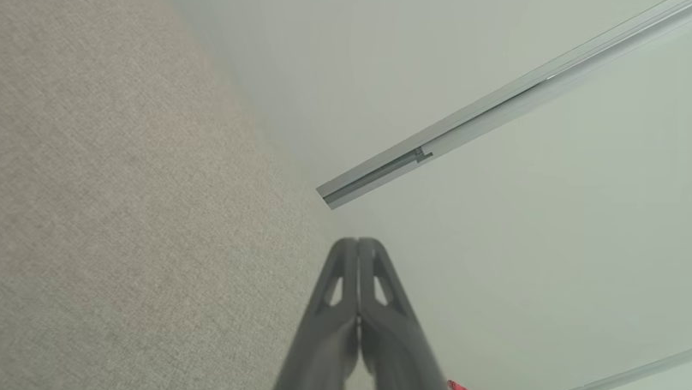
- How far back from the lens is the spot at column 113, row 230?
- 22.3 centimetres
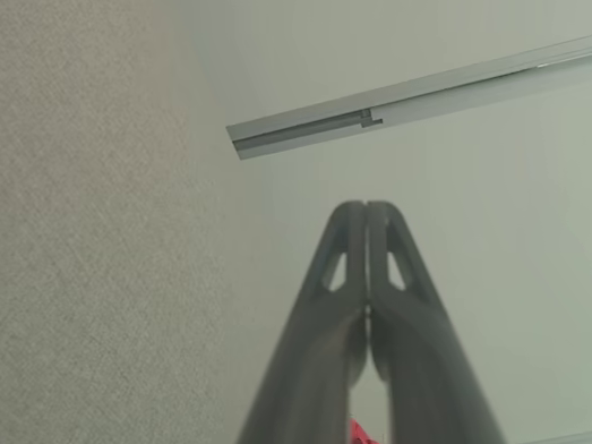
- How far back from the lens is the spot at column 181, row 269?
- 42.0 centimetres
